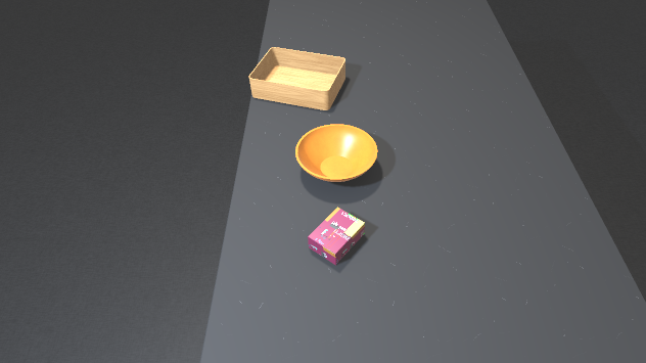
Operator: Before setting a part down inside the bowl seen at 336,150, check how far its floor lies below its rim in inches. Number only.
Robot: 2
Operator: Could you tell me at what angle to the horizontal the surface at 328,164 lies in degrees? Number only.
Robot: 1
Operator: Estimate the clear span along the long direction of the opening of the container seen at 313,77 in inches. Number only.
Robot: 8
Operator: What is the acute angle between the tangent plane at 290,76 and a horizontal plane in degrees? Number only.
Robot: 0
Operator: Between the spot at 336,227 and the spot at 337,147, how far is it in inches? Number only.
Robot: 10
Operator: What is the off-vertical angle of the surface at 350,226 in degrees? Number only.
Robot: 90
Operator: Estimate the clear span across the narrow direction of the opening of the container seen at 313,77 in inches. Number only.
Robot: 6
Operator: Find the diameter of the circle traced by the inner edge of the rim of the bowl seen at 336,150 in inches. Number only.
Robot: 6
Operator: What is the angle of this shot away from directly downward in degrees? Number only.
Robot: 44
